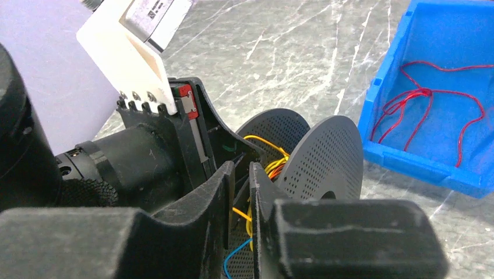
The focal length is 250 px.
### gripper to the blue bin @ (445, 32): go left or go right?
Right

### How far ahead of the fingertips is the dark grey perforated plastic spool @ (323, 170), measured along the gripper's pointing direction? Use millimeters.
Approximately 34 millimeters

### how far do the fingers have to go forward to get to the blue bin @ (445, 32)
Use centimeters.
Approximately 28.4 centimeters

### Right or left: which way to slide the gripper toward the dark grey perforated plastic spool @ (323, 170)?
Right

